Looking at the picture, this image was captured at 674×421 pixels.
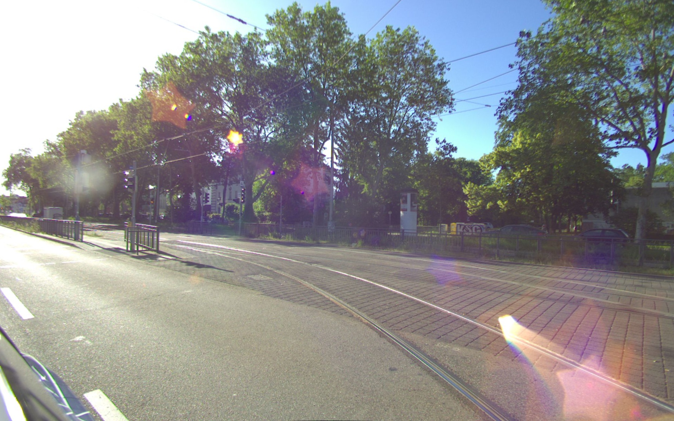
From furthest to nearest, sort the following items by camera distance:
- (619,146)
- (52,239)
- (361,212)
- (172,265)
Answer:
(361,212) > (619,146) > (52,239) > (172,265)

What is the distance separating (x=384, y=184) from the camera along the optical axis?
50525 millimetres

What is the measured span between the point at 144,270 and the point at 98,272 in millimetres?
1044

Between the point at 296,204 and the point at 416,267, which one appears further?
the point at 296,204

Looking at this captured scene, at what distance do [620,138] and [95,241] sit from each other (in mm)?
31030

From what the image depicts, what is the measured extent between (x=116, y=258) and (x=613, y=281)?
563 inches

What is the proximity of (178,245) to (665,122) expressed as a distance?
26.9 metres

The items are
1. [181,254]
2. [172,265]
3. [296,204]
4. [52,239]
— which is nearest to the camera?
[172,265]

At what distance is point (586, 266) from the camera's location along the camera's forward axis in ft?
35.3

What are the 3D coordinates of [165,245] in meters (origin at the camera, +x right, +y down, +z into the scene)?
(-7.87, 1.67, 16.62)

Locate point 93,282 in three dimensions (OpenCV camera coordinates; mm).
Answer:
(-5131, 1528, 7527)

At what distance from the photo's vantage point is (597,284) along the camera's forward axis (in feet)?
25.9

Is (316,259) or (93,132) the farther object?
(93,132)

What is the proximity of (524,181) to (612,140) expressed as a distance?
1872cm

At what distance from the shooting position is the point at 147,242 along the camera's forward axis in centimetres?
1409

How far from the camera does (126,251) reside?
13.9m

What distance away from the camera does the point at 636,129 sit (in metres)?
23.6

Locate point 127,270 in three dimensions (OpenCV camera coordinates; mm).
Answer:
(-5320, 1546, 9117)

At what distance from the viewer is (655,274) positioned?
942 centimetres

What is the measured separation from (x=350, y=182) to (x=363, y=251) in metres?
50.4

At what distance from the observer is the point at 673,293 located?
6.87 meters

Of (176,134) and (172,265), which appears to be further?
(176,134)

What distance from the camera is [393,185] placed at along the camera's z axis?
49543 millimetres
